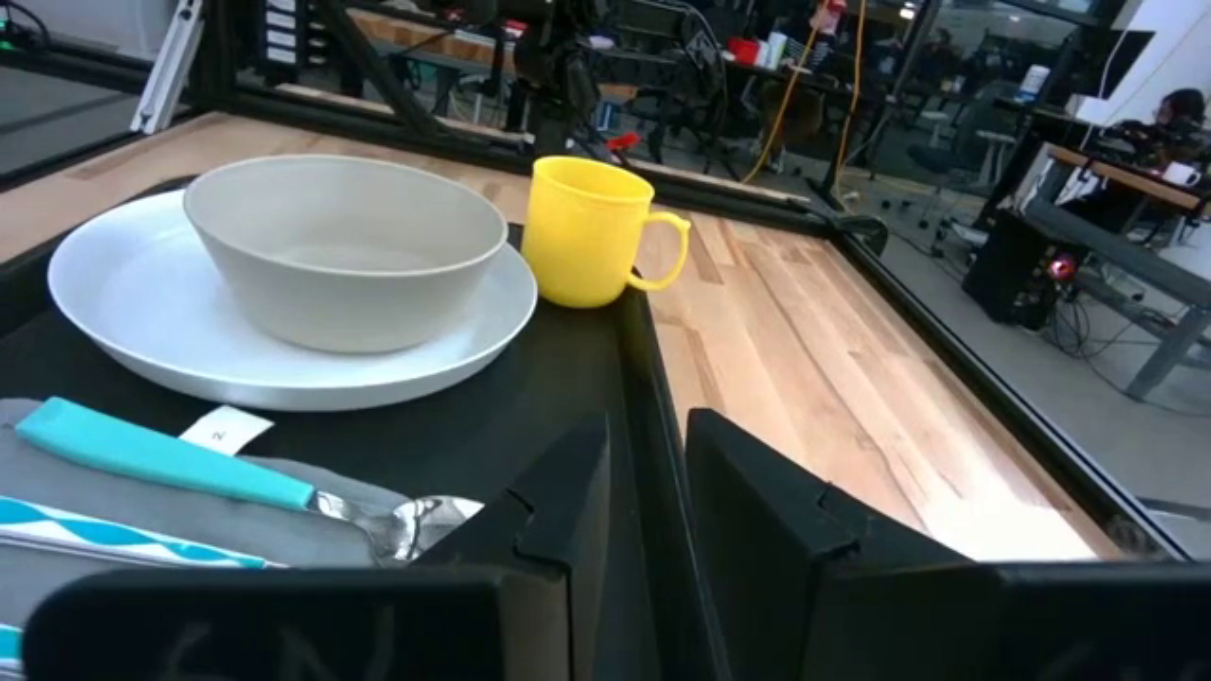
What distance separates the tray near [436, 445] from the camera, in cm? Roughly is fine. 30 cm
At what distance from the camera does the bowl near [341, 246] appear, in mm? 427 mm
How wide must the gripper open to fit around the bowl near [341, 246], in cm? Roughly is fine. 14 cm
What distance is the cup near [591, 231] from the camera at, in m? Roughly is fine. 0.42 m
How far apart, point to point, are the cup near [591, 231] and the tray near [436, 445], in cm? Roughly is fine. 19 cm
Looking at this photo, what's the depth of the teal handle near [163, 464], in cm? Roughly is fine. 24 cm
